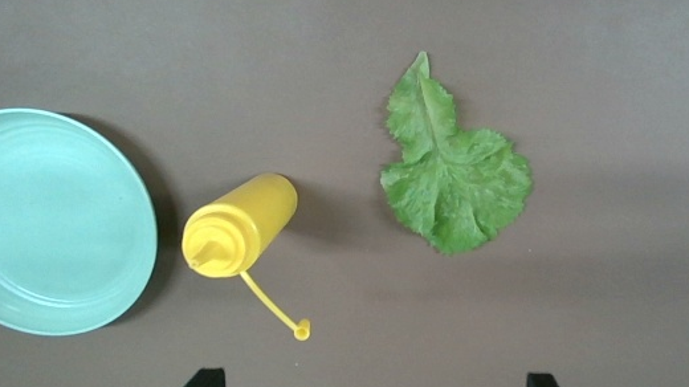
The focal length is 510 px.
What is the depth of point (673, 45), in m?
0.43
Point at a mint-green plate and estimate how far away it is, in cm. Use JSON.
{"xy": [70, 214], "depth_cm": 44.6}
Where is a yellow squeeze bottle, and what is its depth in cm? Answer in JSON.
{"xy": [229, 231], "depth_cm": 30.6}
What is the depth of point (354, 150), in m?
0.44
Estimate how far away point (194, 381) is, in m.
0.14
